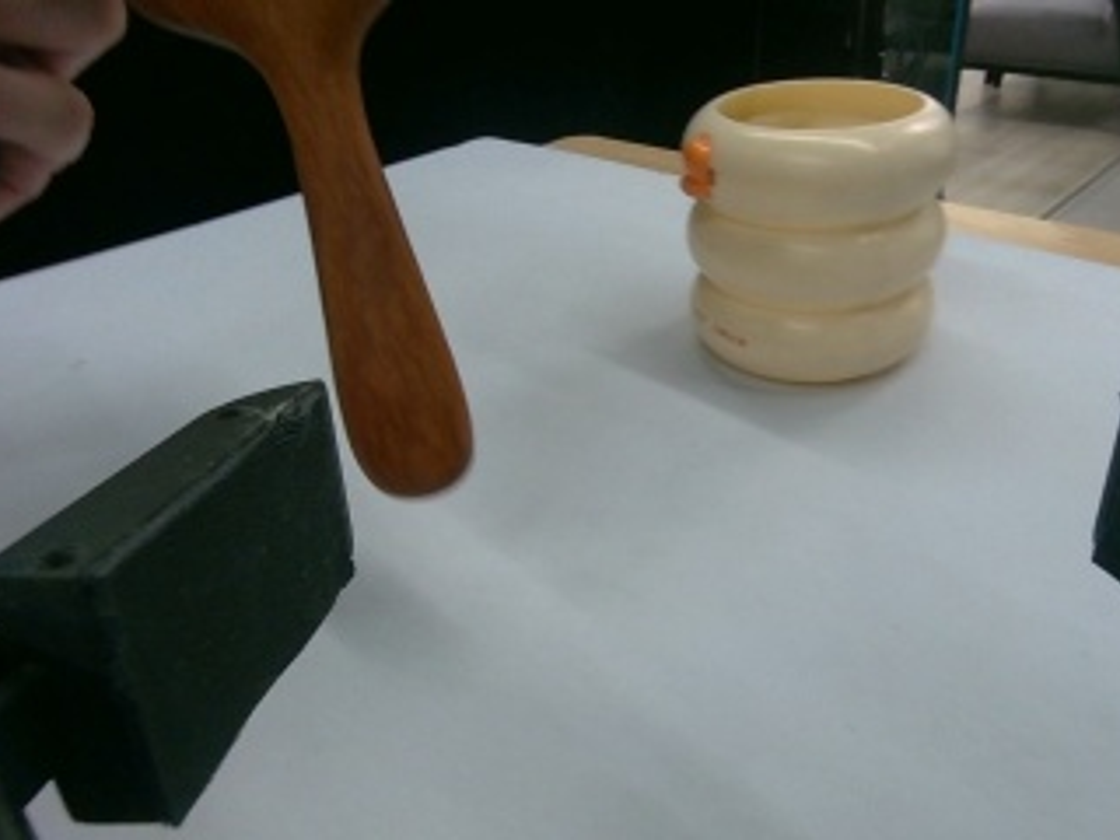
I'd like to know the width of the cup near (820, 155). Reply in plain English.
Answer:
0.097 m or so.
